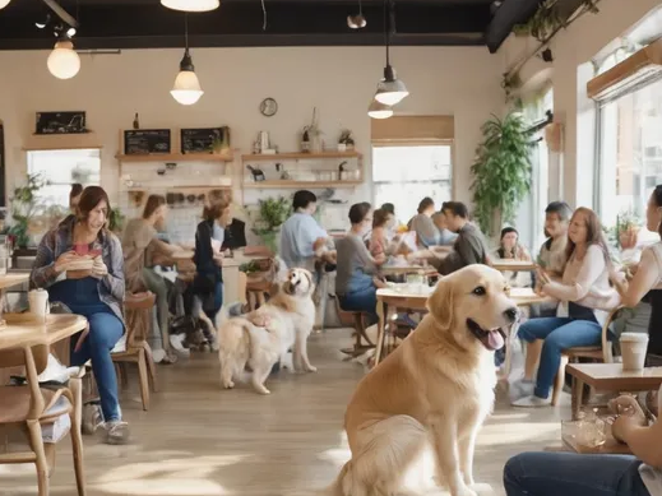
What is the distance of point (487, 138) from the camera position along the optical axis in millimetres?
10230

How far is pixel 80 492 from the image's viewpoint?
11.4ft

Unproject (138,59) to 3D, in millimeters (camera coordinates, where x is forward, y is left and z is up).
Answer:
(10366, 2502, 2451)

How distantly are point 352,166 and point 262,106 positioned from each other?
1404mm

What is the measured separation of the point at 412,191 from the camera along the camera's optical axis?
34.6 feet

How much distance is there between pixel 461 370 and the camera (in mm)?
3223

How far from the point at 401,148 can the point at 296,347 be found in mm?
4637

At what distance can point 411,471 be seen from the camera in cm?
327

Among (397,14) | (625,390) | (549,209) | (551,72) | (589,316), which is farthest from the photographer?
(397,14)

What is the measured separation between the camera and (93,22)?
974 cm

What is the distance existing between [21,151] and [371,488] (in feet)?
27.9

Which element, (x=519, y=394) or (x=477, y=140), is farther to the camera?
(x=477, y=140)

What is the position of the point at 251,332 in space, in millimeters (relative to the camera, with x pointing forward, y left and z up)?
(5861, 581, -618)

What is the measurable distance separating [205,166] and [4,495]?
23.4 feet

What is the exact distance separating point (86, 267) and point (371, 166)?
6480mm

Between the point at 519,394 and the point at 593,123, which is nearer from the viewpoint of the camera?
the point at 519,394

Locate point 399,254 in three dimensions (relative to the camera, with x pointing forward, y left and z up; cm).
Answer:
(818, -70, -7)

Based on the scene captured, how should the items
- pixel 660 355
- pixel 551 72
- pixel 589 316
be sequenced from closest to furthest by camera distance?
pixel 660 355 → pixel 589 316 → pixel 551 72

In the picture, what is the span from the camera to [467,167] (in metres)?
10.4

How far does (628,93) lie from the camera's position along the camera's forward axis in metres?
6.68

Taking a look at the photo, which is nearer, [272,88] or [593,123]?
[593,123]

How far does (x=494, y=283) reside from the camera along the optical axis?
323 centimetres

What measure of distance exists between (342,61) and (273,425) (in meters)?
6.51
